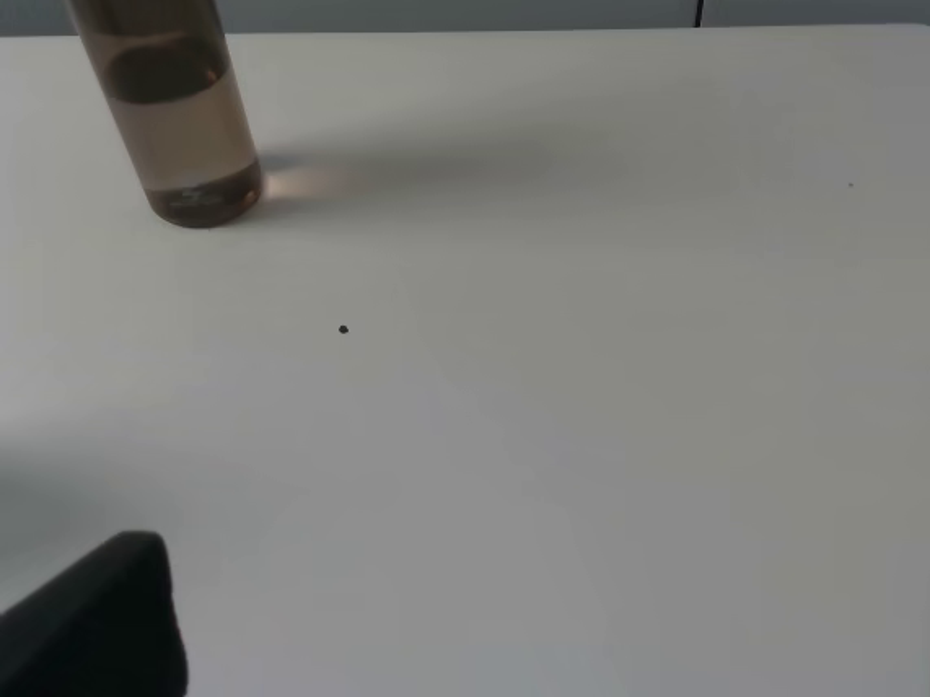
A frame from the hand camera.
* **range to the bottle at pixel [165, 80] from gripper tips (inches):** 16.5
